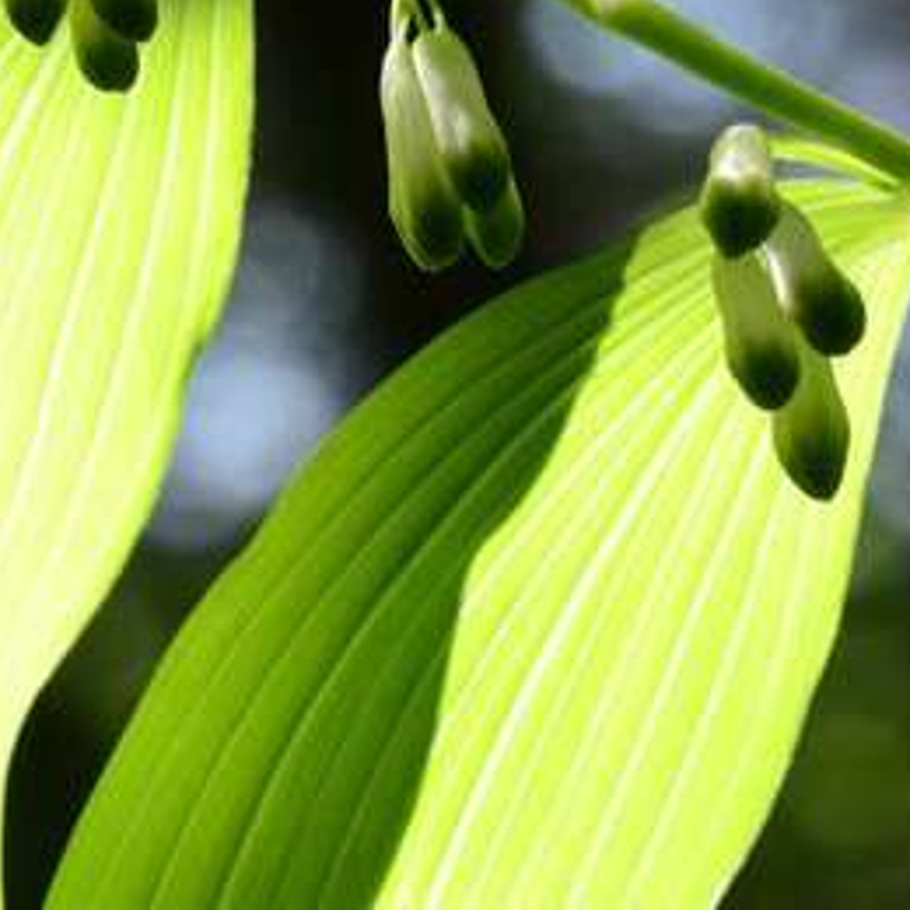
How far into the scene is the hanging flower bud at 418,169, counting from the camera? In cm, please. Round it. Just the number.
31
